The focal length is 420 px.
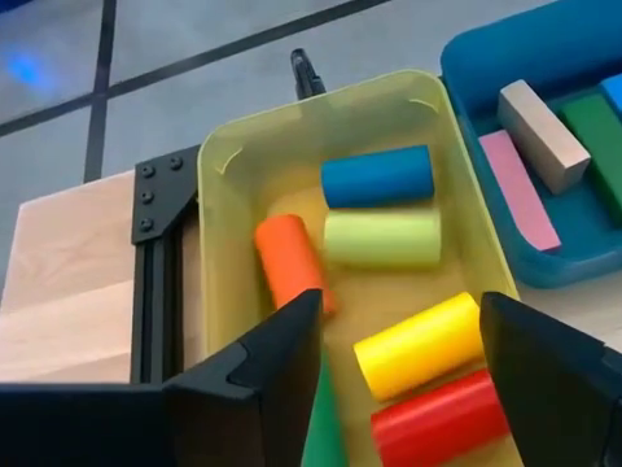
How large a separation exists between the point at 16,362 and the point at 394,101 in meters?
0.287

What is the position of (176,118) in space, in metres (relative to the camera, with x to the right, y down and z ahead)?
(-0.474, -0.410, 1.559)

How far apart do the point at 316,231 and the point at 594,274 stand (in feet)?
0.491

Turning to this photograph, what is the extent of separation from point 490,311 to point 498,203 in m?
0.095

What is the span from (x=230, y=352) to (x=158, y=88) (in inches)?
70.28

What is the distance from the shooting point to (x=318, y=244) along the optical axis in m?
0.251

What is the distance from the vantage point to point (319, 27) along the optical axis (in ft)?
5.062

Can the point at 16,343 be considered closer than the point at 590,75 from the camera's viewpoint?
No

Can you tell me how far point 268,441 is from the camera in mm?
65

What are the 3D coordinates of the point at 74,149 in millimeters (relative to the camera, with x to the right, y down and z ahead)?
(-884, -314, 1671)

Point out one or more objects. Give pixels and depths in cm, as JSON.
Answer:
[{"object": "yellow tray", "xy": [223, 169], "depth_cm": 23.5}]

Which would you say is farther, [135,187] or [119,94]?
[119,94]

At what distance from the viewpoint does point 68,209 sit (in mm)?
330

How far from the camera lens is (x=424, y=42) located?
1366 millimetres

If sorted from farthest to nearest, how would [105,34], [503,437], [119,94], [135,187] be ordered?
[105,34] → [119,94] → [135,187] → [503,437]

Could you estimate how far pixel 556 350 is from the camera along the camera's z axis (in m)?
0.068

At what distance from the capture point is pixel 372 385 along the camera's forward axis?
0.191 metres

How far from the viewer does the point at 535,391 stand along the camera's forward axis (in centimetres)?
7.4
